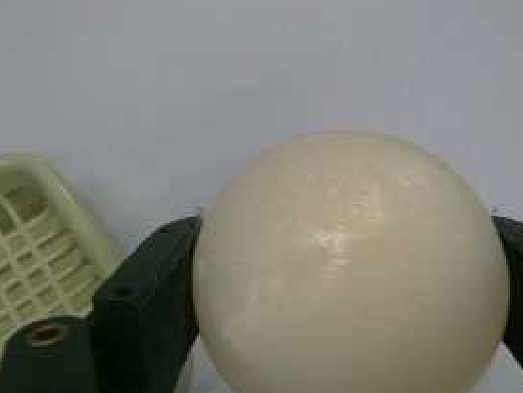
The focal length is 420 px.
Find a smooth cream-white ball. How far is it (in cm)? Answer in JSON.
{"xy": [352, 269], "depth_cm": 7.3}
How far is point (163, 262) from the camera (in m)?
0.076
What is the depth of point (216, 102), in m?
0.226
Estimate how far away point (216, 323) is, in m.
0.077
